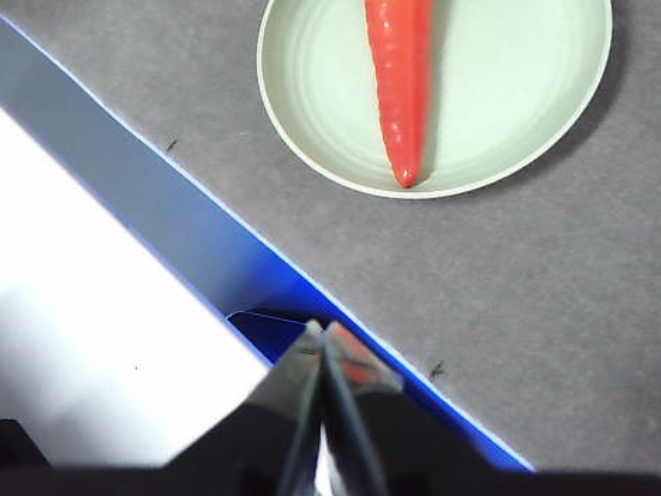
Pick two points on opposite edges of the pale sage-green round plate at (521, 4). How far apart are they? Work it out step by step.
Actual size ≈ 20.0 cm
Edges: (260, 89), (610, 2)
Size in pixels = √((610 - 260)² + (89 - 2)²) = 361 px
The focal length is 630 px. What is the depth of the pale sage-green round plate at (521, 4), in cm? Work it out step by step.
Distance from the camera = focal length · actual size / size in pixels = 630 · 20.0 / 361 = 34.9 cm
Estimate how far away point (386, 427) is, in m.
0.090
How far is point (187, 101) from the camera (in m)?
0.423
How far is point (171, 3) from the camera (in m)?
0.448
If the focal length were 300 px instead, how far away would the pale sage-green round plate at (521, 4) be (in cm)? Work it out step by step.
Distance from the camera = focal length · actual size / size in pixels = 300 · 20.0 / 361 = 16.6 cm
